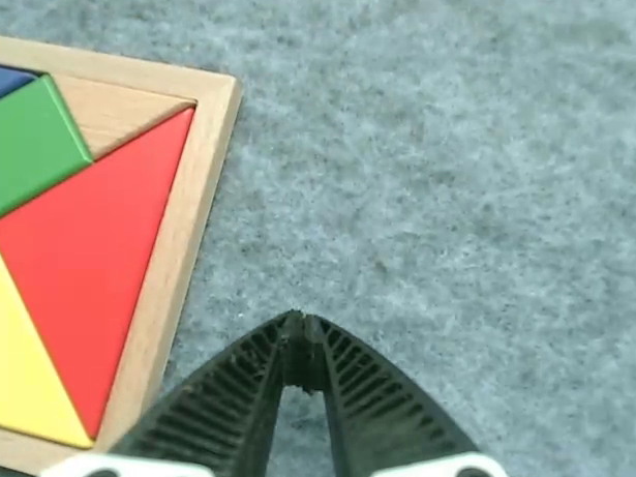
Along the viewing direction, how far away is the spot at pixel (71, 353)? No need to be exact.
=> about 127 mm
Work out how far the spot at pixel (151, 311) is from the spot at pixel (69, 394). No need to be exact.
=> about 29 mm
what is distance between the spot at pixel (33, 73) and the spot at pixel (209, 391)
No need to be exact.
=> about 118 mm
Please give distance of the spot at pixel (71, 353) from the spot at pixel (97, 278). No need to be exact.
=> about 20 mm
